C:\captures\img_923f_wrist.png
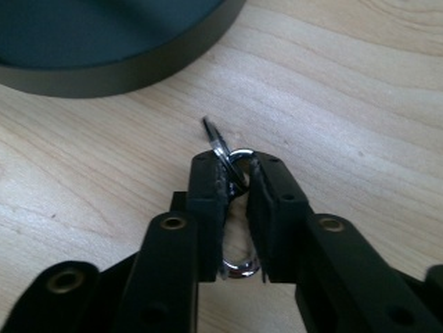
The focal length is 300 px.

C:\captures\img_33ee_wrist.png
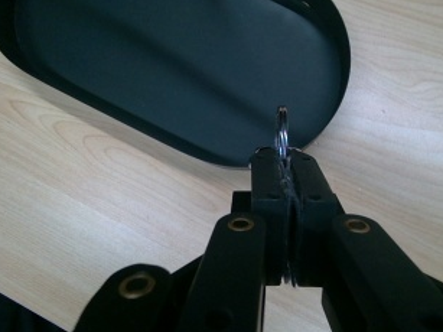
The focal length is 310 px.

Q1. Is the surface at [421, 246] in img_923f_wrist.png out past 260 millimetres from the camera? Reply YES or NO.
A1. NO

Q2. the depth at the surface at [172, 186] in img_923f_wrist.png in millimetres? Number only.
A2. 116

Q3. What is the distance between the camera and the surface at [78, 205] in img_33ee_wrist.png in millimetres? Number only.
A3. 263

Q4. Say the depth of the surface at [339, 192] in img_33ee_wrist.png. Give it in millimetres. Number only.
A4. 226

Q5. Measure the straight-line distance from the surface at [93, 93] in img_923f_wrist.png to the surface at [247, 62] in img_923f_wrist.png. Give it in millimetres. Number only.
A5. 62

